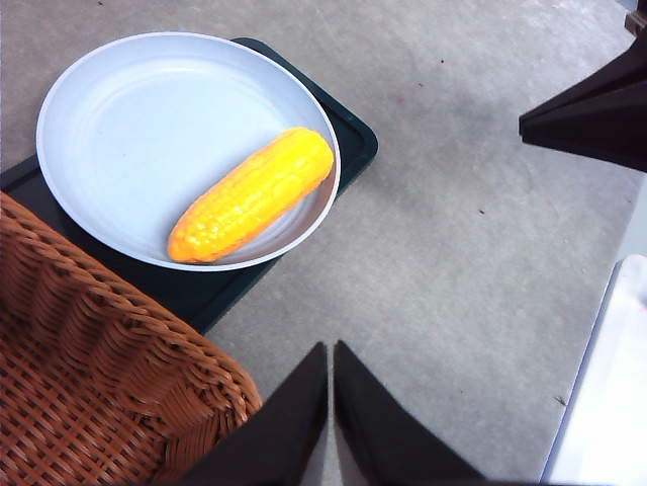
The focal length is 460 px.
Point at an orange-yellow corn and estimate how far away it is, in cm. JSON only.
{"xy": [253, 194], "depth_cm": 30.0}
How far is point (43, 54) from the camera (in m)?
0.363
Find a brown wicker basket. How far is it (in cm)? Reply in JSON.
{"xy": [90, 385], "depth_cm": 25.2}
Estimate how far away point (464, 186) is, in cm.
42.4
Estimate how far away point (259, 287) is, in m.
0.320
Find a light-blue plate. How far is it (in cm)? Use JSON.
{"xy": [152, 122], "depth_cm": 35.1}
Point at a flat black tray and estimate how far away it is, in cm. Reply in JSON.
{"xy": [354, 143], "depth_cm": 40.5}
